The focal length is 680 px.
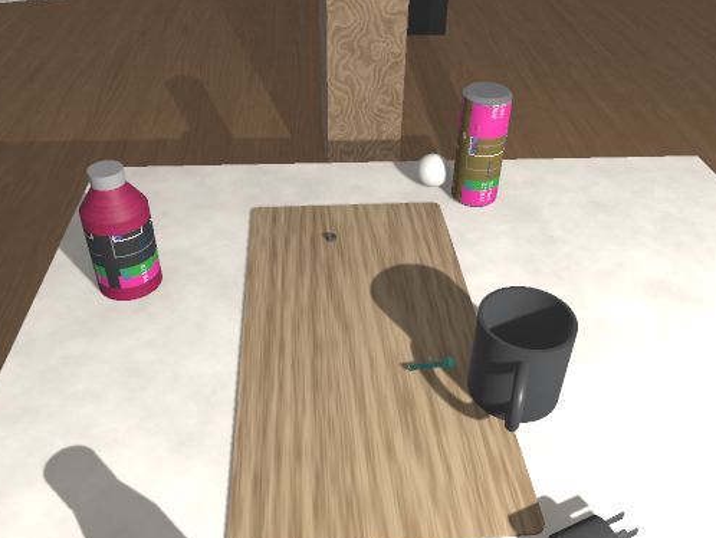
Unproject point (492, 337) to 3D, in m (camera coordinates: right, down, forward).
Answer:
(0.098, 0.050, 0.499)

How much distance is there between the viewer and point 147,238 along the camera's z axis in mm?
624

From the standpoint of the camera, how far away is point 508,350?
494mm

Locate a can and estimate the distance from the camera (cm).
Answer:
(480, 143), 72.9 cm

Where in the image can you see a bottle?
(120, 235)

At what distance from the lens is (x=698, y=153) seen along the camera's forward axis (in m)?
2.262

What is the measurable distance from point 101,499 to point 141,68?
2560 mm

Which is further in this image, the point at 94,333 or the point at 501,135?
the point at 501,135

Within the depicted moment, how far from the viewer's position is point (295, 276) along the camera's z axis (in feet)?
2.207

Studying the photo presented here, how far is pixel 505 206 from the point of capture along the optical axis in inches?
30.96

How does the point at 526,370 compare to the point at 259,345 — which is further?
the point at 259,345

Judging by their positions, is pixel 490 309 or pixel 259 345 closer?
pixel 490 309

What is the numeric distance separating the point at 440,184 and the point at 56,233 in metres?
1.364

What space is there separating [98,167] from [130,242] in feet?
0.230

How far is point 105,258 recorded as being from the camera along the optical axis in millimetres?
614

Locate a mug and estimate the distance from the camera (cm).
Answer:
[505,363], 50.2 cm

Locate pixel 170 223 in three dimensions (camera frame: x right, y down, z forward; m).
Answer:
(-0.205, -0.049, 0.747)

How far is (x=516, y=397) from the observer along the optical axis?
0.475 metres

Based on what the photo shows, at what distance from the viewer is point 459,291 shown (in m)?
0.659

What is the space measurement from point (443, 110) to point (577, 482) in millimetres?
2133
